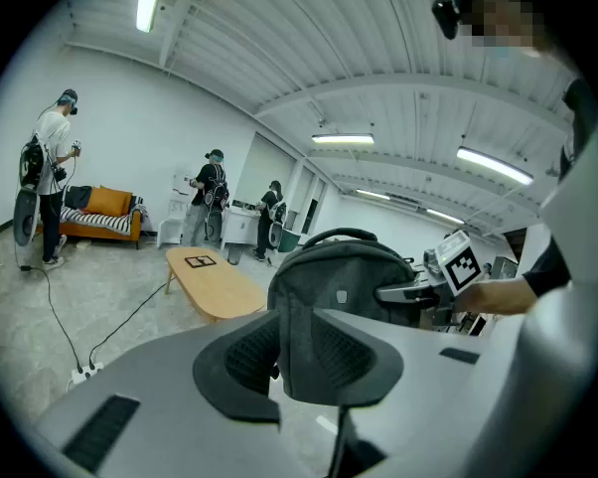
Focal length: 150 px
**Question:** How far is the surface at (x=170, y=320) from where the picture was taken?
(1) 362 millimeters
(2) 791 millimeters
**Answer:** 2

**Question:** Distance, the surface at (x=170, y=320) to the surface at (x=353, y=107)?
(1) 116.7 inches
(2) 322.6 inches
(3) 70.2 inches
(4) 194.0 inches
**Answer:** 1

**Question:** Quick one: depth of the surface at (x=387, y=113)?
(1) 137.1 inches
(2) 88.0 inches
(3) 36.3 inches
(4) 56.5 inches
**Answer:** 4

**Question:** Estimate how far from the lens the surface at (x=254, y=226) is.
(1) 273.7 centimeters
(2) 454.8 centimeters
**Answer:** 1

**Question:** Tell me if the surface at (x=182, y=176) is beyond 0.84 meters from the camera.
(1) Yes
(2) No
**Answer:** 1

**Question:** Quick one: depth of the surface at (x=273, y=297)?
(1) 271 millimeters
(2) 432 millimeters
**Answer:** 1

